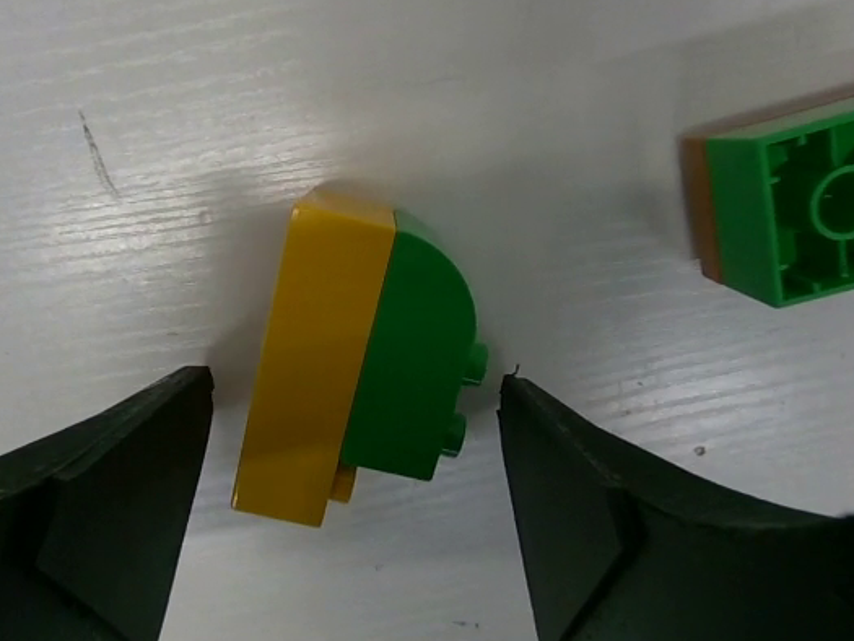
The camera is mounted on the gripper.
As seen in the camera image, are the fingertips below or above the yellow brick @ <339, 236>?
below
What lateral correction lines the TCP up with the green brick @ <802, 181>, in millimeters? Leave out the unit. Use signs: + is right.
84
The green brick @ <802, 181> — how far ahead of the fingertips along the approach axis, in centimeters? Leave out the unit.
1.1
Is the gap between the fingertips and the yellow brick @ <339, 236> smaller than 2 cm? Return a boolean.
false
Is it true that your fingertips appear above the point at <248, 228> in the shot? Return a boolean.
false
